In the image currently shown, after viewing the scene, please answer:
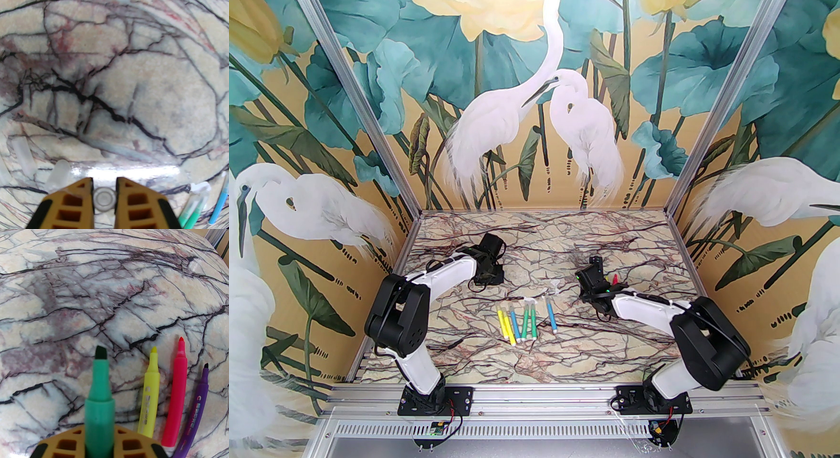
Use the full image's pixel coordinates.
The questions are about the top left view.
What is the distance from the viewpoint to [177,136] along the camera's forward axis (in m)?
0.133

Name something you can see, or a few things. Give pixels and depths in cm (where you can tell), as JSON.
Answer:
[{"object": "clear cap", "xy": [104, 198]}, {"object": "marble table", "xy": [152, 89], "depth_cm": 12.3}]

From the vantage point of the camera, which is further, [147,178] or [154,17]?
[147,178]

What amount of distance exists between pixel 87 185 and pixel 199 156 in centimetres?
12.8

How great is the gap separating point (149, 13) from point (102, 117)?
0.105m

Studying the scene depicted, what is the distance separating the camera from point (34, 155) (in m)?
0.122

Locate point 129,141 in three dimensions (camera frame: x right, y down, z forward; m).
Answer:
(0.013, 0.023, 0.128)

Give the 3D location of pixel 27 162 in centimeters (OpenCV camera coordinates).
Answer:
(-8.0, 4.6, 11.5)

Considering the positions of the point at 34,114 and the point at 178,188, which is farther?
the point at 178,188

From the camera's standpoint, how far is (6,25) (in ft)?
0.318

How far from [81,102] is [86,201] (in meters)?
0.078

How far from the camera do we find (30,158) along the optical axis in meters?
0.117

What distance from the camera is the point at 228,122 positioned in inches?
5.48

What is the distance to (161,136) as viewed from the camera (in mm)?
131

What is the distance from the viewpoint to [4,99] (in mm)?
111

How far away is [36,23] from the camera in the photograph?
0.334ft

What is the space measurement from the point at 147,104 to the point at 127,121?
22mm
